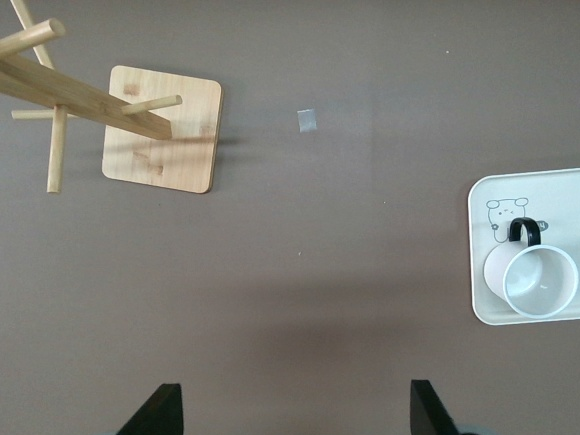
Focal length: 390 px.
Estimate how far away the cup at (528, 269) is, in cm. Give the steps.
Physical size ~ 11.8 cm
Opposite edges: (501, 245), (568, 303)
Size in pixels = sqrt((568 - 501)**2 + (303 - 245)**2) = 89 px
Distance = focal length * physical size / size in pixels = 390 * 11.8 / 89 = 51.7 cm
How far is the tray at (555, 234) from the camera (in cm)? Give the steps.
Physical size ~ 21.9 cm
Opposite edges: (551, 171), (562, 319)
Size in pixels = sqrt((562 - 551)**2 + (319 - 171)**2) = 148 px
Distance = focal length * physical size / size in pixels = 390 * 21.9 / 148 = 57.7 cm
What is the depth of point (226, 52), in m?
0.544
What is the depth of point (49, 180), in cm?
32.8
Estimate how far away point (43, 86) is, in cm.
30.6
